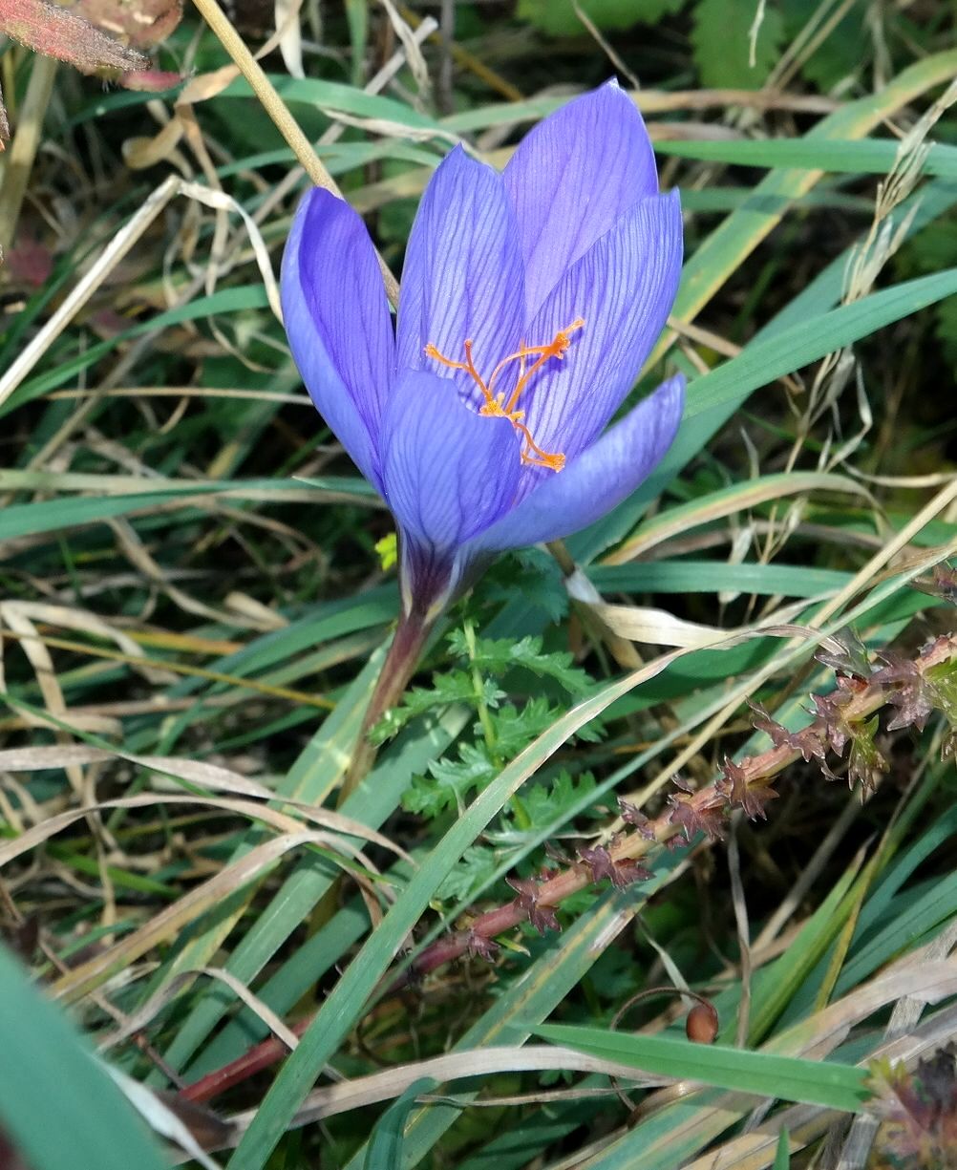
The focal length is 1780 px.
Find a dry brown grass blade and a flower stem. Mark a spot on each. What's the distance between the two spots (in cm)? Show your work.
Dry brown grass blade: pixel (452, 1072), depth ~ 20.9 cm
Flower stem: pixel (388, 692), depth ~ 22.2 cm
Gap in the image plane ~ 4.5 cm
Depth gap = 22.2 - 20.9 = 1.3 cm
Distance = sqrt(gap in the image plane**2 + depth gap**2) = sqrt(4.5**2 + 1.3**2) = 4.7 cm
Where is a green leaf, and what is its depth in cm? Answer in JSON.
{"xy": [723, 1066], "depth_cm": 19.7}
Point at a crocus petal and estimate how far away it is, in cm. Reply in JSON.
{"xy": [338, 322], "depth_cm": 20.1}
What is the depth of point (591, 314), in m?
0.211
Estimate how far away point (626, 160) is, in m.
0.210
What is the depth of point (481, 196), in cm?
20.9
